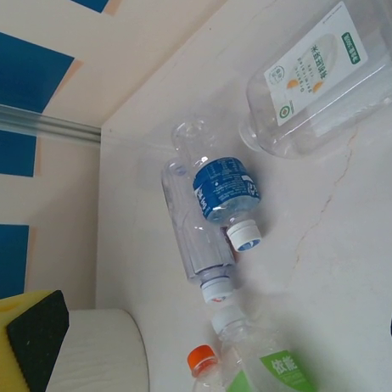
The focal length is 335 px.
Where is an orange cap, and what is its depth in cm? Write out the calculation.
Pixel: (203, 358)
Endpoints: (189, 366), (213, 351)
Span in pixels = sqrt((213 - 189)**2 + (366 - 351)**2) = 28 px
Physical span ~ 3.2 cm
Distance = focal length * physical span / span in pixels = 335 * 3.2 / 28 = 38.3 cm
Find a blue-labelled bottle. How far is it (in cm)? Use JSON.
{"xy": [222, 192], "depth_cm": 33.0}
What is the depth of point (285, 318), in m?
0.32
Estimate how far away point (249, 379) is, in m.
0.27
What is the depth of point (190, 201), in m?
0.40
